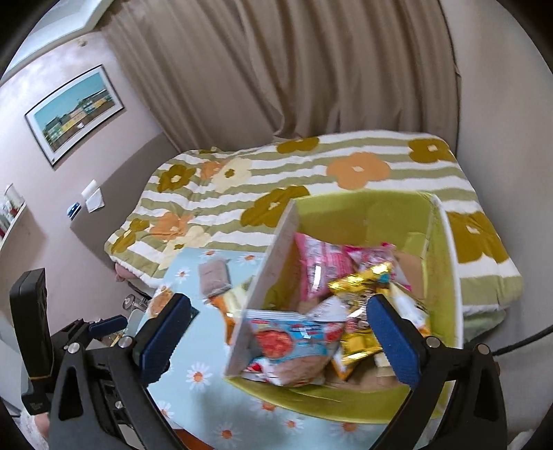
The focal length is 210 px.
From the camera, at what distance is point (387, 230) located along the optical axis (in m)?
0.349

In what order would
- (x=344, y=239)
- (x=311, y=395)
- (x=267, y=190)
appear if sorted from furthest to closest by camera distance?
(x=267, y=190) > (x=344, y=239) > (x=311, y=395)

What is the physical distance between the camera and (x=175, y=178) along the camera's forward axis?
1328 millimetres

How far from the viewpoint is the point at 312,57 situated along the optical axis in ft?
2.849

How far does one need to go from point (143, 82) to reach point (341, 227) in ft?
6.304

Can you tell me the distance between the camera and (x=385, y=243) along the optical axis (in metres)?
0.332

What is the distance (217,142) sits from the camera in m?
1.663

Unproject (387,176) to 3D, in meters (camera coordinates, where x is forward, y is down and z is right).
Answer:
(0.778, -0.250, 0.458)

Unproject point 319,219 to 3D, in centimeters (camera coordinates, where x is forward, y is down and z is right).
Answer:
(37.4, -3.0, 7.4)

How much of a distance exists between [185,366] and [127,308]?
1.211 meters

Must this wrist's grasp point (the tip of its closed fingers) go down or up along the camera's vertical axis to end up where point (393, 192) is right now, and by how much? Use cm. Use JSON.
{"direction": "up", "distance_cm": 10.8}

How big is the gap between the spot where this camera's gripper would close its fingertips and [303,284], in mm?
197

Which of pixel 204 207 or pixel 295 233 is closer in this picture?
pixel 295 233

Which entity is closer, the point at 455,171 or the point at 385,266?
the point at 385,266

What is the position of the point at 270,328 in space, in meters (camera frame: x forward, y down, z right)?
(0.212, 0.098, -0.008)

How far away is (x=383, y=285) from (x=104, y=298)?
1704 mm

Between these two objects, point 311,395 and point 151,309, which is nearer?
point 311,395

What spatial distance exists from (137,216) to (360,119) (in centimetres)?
155.1

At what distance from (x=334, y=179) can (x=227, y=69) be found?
41.23 inches

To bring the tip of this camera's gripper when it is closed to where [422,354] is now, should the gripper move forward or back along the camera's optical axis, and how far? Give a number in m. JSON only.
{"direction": "back", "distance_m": 0.071}

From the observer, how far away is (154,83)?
1165 mm

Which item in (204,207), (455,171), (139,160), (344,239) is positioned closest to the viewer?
(344,239)

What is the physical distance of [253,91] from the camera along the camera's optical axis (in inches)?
46.43

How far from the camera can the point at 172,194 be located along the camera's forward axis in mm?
1212

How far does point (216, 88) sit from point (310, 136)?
76.7 cm

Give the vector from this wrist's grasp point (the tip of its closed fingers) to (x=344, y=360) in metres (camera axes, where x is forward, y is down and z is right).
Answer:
(0.075, 0.104, 0.075)

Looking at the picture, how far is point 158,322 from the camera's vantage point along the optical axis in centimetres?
7.9
